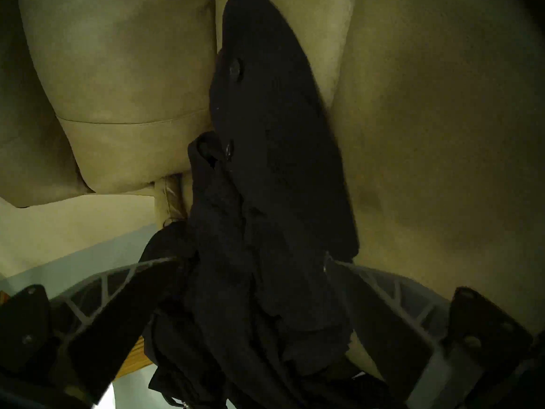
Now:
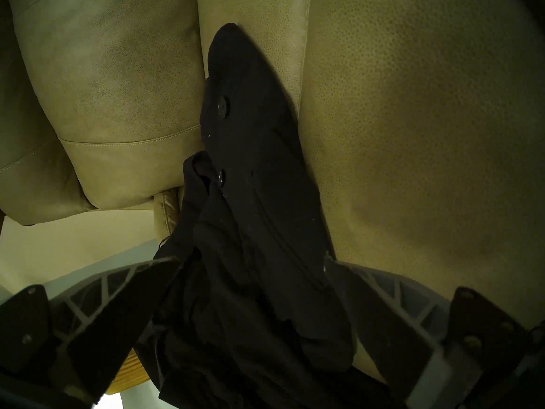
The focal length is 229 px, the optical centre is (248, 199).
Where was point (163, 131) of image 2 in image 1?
[169, 114]
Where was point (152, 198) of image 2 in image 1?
[153, 184]
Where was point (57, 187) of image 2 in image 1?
[54, 169]
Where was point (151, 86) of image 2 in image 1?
[160, 65]
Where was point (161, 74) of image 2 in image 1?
[171, 52]
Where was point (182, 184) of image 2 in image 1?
[186, 169]
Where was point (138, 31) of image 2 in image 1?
[149, 5]
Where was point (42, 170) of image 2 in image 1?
[40, 151]
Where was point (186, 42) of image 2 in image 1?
[200, 20]
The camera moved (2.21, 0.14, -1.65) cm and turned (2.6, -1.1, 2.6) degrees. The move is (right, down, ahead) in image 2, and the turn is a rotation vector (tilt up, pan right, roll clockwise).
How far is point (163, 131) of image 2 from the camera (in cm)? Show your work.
In image 1: (169, 114)
Lens distortion: small
With the camera's turn undone = (169, 114) rotated by (-2.6, 1.1, -2.6) degrees = (172, 130)
Shift in x = 172 − 163 = 9 px, too small to triangulate
Depth ≈ 43.8 cm
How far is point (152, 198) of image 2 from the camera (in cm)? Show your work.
In image 1: (153, 184)
Lens distortion: small
With the camera's turn undone = (153, 184) rotated by (-2.6, 1.1, -2.6) degrees = (158, 199)
Shift in x = 158 − 152 = 6 px, too small to triangulate
Depth ≈ 59.4 cm
